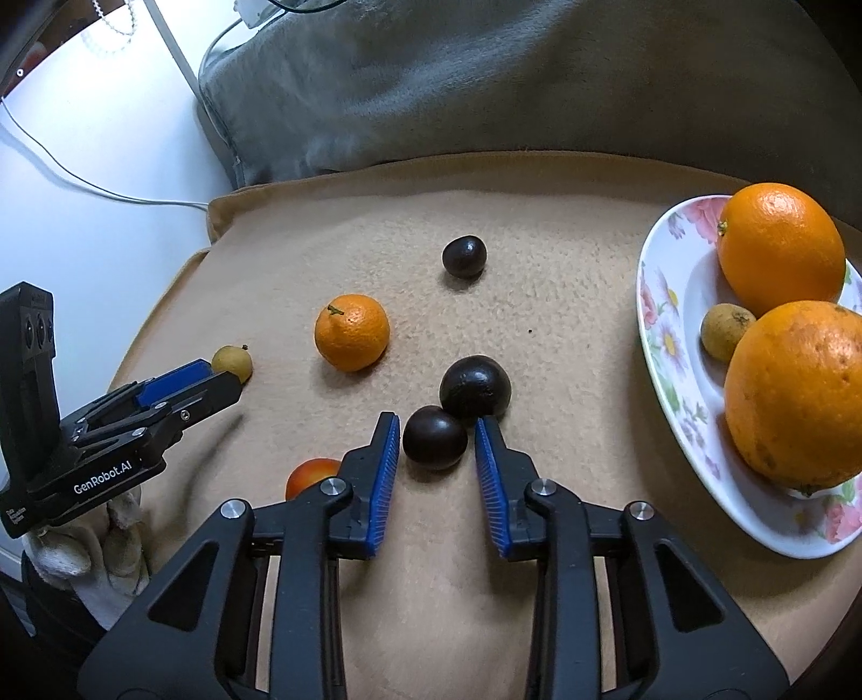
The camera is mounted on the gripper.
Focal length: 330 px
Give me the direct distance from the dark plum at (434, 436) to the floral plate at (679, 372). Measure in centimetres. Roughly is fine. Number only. 9
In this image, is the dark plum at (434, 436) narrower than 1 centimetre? no
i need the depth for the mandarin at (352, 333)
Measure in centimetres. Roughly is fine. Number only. 14
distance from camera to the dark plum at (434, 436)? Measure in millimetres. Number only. 114
